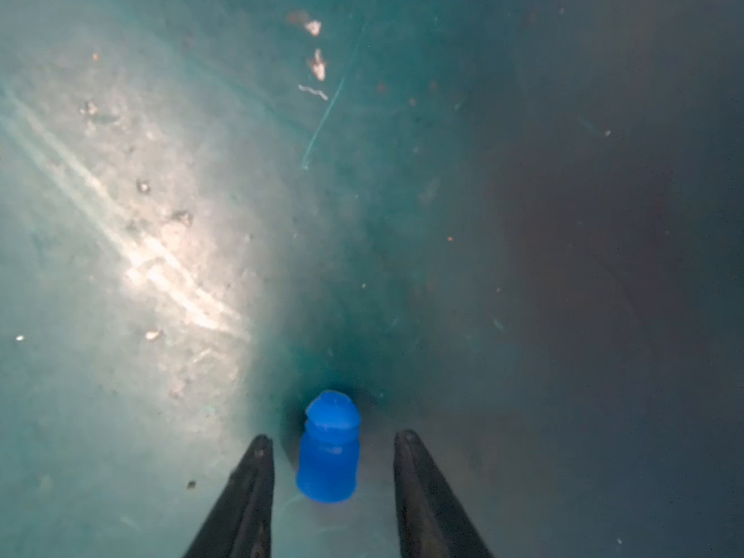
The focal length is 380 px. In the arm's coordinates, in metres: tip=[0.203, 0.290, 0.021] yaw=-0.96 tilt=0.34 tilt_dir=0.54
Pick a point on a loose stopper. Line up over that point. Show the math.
Loose stopper: pixel (326, 450)
Where the gripper would land: (328, 460)
Gap right in the image ≈ 0.000 m
Gap up in the image ≈ 0.003 m
Image right, in the arm's axes = (cos(yaw), sin(yaw)) = (cos(-0.96), sin(-0.96)) = (0.574, -0.819)
Image up, in the arm's axes = (-sin(yaw), cos(yaw)) = (0.819, 0.574)
Move = gap right * image right + gap up * image up = 0.000 * (0.574, -0.819) + 0.003 * (0.819, 0.574) = (0.002, 0.002) m
New position = tip + move = (0.203, 0.290) + (0.002, 0.002) = (0.205, 0.292) m
Length of the move = sqrt(0.002^2 + 0.002^2) = 0.003 m
Lined up already (within 0.02 m)? 0.003 < 0.02, so yes
